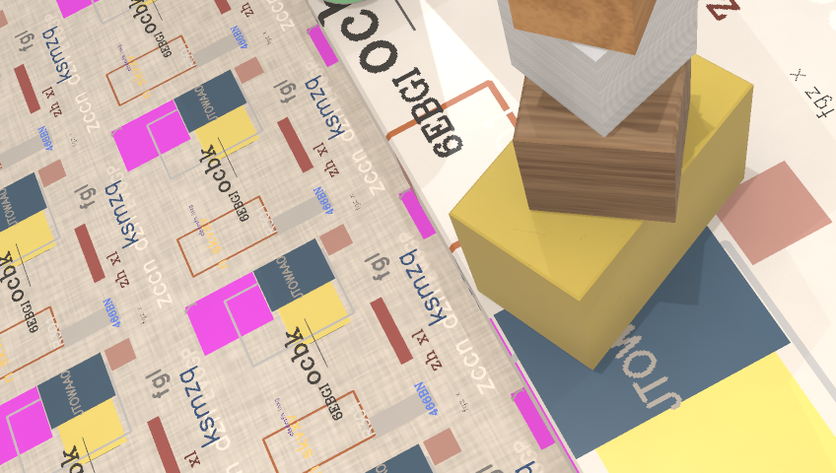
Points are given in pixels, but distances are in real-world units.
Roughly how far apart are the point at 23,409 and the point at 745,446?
0.950m

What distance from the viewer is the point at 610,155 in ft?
1.216

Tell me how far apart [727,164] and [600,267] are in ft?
0.280

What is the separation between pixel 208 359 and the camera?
1.202 meters

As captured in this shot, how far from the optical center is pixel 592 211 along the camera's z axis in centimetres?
40.9

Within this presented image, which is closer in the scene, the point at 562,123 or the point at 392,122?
the point at 562,123

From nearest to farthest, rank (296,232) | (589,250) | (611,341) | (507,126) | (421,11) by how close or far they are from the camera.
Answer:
(589,250), (611,341), (507,126), (421,11), (296,232)

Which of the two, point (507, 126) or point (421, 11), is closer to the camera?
point (507, 126)

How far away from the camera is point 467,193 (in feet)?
1.402

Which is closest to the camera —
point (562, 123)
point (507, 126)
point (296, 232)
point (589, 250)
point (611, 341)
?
point (562, 123)

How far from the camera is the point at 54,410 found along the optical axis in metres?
1.211

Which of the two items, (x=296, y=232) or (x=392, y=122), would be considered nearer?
(x=392, y=122)

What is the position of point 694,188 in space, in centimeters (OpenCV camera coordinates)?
(10.3, -1.8, 43.7)

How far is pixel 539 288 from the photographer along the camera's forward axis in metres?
0.422

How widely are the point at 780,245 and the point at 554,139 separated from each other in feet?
0.487

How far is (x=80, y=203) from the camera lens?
4.329 feet

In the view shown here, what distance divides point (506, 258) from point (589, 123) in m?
0.071

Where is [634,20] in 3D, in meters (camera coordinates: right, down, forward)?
(0.058, -0.058, 0.314)

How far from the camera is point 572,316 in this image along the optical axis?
1.386ft

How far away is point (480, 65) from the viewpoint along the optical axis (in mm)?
539

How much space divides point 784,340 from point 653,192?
0.355ft

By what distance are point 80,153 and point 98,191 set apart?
0.061 metres

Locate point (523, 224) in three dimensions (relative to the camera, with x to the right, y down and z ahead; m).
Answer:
(0.038, -0.004, 0.417)
